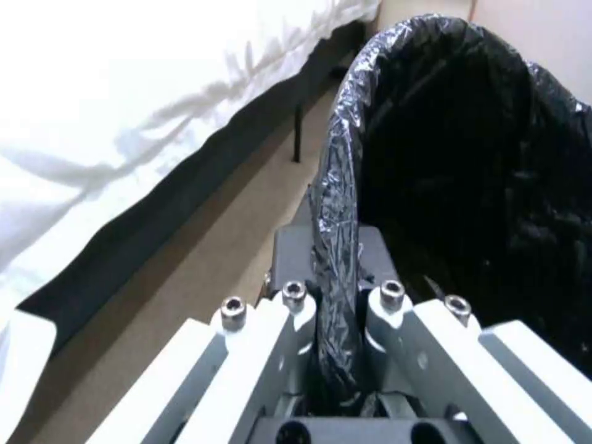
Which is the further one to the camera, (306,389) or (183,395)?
(306,389)

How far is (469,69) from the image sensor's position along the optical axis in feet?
0.535

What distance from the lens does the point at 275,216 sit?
0.899m

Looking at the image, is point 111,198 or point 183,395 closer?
point 183,395

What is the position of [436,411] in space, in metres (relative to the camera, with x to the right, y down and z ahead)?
(0.034, 0.035, 0.072)

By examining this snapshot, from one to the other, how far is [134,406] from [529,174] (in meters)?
0.230

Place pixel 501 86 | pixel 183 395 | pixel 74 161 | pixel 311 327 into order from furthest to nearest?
pixel 74 161 → pixel 501 86 → pixel 311 327 → pixel 183 395

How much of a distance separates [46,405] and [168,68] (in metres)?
0.497

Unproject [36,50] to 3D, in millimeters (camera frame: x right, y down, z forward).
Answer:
(-194, -97, 225)

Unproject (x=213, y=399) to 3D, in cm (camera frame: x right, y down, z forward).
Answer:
(-1.7, 2.8, 6.2)

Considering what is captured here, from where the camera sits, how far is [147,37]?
0.313m

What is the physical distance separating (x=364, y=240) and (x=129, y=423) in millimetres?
85

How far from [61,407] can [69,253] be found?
0.371 m

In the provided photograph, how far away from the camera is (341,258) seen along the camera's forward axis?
10.0cm

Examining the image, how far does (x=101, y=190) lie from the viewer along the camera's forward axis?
31.2cm

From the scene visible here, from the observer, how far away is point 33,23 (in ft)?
0.727

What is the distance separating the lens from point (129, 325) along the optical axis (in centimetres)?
62.5

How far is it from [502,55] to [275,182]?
34.64 inches

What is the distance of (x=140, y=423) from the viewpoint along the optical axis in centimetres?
6.0

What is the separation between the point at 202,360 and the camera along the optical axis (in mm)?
75

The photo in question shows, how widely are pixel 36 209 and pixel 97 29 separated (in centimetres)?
12.8

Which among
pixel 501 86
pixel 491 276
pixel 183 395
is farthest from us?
pixel 491 276

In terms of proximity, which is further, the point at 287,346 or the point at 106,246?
the point at 106,246
